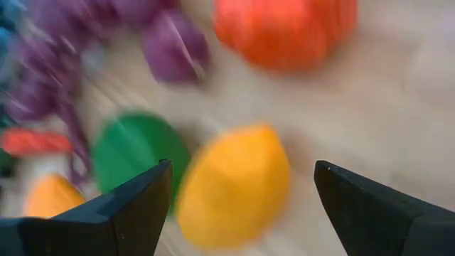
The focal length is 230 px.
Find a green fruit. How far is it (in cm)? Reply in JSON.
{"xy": [139, 141], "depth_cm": 14.6}
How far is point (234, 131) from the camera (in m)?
0.17
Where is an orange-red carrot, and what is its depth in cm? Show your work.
Location: (24, 142)
Edges: (36, 131), (36, 153)
Size in pixels = 153 - 131 = 22 px
True size ≈ 3.0 cm
Distance from the camera = focal length × true size / size in pixels = 230 × 3.0 / 22 = 31.4 cm
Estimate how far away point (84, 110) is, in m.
0.30
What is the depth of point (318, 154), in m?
0.14
